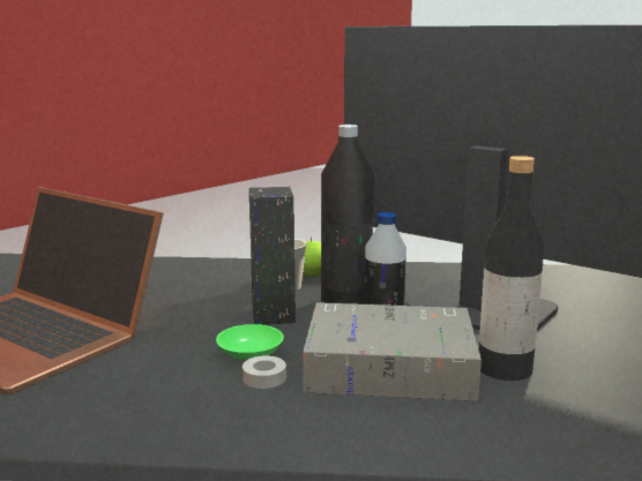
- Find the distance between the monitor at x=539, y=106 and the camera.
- 42.3 in
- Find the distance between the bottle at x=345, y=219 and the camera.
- 45.3 in
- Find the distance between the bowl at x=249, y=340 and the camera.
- 42.6 in
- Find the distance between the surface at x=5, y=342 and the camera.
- 41.9 in
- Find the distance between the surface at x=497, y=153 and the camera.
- 43.5 in
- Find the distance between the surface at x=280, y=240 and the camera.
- 44.0 in
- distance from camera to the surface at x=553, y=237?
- 43.7 in
